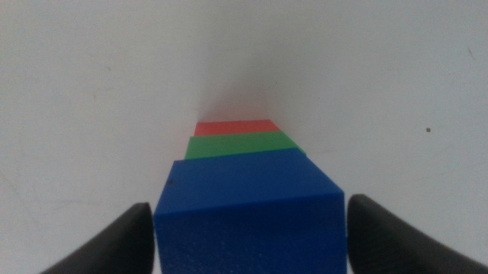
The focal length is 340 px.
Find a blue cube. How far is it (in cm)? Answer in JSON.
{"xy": [249, 211], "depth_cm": 10.1}
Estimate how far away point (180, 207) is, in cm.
10.0
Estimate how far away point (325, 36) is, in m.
0.219
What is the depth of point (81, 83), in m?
0.211
